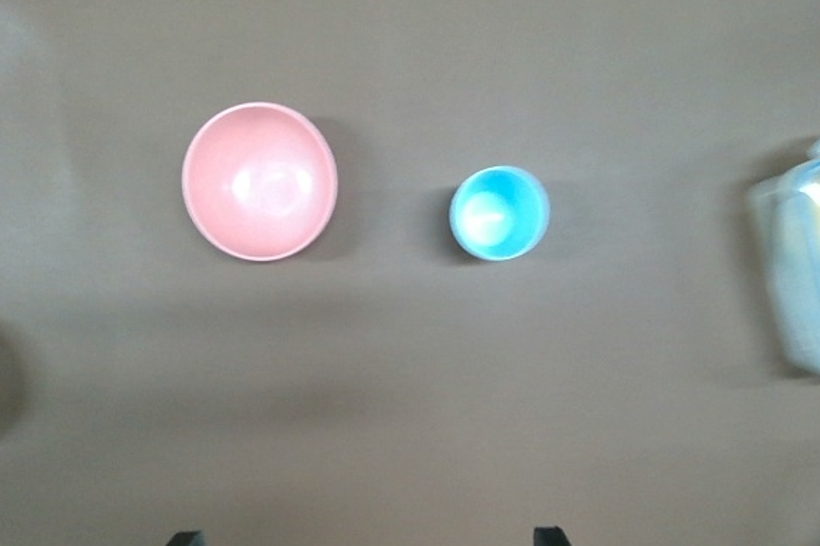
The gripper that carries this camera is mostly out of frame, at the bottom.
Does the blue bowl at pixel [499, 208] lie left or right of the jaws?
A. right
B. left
A
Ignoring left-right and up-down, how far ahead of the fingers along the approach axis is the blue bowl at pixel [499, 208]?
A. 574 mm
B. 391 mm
B
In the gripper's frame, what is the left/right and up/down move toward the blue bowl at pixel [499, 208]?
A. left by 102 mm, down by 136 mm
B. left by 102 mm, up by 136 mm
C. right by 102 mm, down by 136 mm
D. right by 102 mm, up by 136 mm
D
